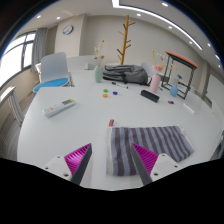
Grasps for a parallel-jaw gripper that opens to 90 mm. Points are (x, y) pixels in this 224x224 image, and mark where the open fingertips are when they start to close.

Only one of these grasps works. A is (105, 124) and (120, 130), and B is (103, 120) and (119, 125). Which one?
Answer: B

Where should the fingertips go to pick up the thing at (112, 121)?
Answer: [[106, 122], [115, 125]]

